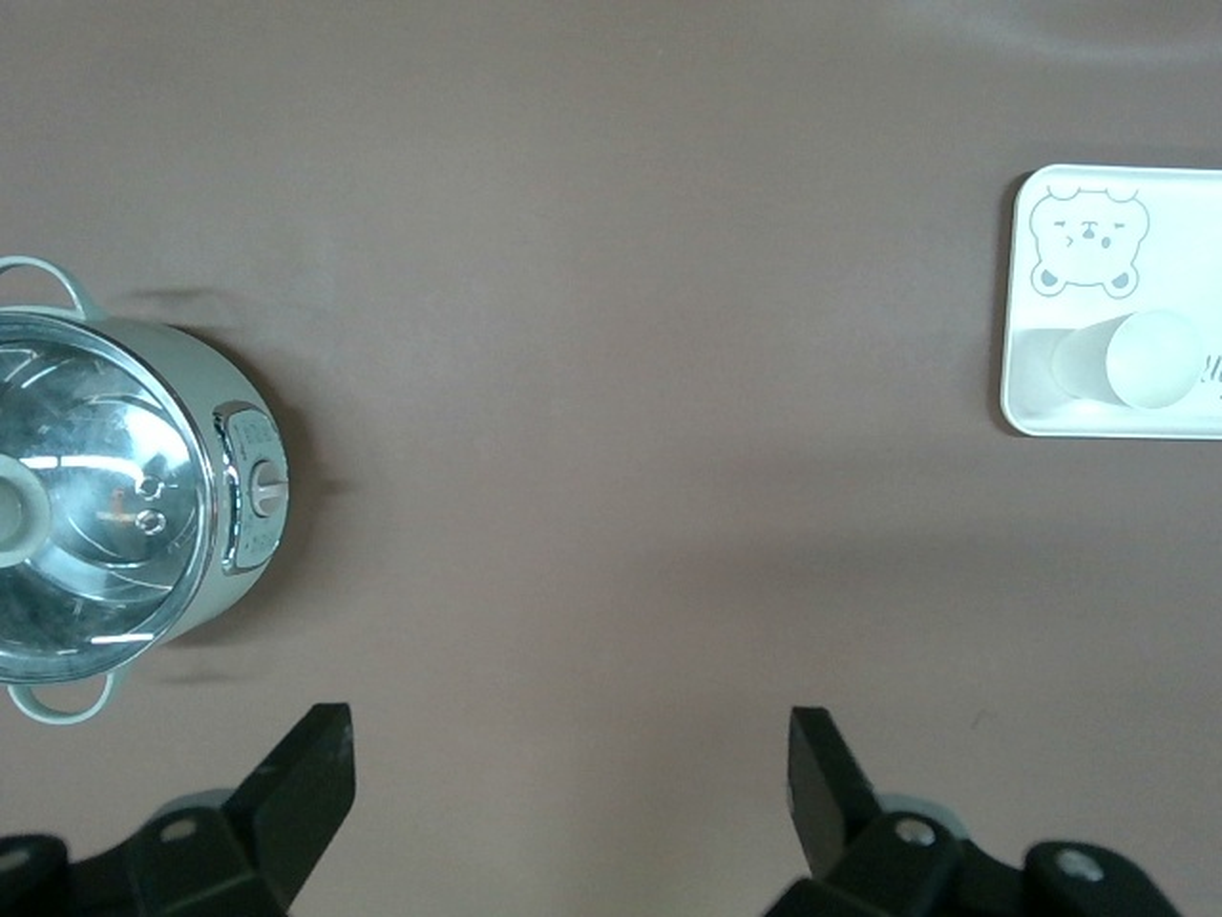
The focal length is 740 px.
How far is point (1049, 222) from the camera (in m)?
0.610
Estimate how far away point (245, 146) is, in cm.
58.0
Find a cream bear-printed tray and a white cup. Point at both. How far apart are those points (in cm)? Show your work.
Cream bear-printed tray: pixel (1114, 243), depth ≈ 61.5 cm
White cup: pixel (1138, 358), depth ≈ 53.4 cm
Difference in the image plane ≈ 11.4 cm
Depth difference = 61.5 − 53.4 = 8.1 cm
Straight-line distance = √(difference in the image plane² + depth difference²) = √(11.4² + 8.1²) = 14.0 cm
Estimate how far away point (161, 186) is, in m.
0.581
